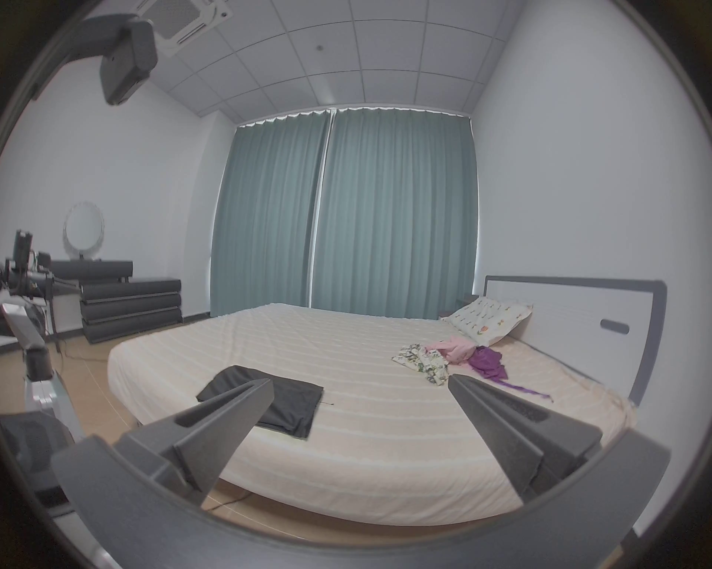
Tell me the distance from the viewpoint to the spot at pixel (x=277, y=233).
2.14 meters
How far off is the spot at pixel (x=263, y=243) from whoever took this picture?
2.18 meters
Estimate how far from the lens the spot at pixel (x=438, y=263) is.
1.93 meters
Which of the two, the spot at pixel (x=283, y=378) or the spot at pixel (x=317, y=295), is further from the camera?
the spot at pixel (x=317, y=295)
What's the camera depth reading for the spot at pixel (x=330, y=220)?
2.05 meters
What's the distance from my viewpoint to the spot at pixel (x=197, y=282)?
2.07 meters
